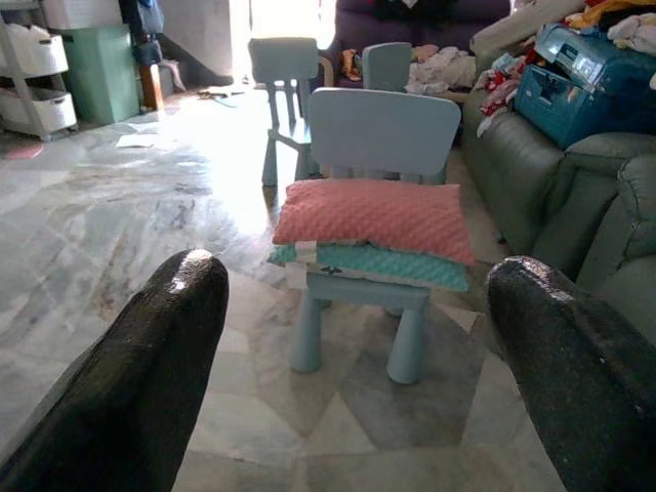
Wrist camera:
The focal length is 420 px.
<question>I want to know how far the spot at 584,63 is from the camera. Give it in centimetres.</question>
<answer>approx. 126.0 cm</answer>
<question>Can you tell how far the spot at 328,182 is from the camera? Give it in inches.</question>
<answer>approx. 41.0 in</answer>
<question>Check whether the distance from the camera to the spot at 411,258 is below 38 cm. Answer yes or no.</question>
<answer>no</answer>
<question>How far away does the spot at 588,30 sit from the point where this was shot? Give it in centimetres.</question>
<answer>approx. 138.1 cm</answer>
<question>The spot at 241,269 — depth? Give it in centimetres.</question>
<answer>approx. 148.0 cm</answer>
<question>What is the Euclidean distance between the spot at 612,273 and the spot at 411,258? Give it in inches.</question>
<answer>approx. 17.4 in</answer>
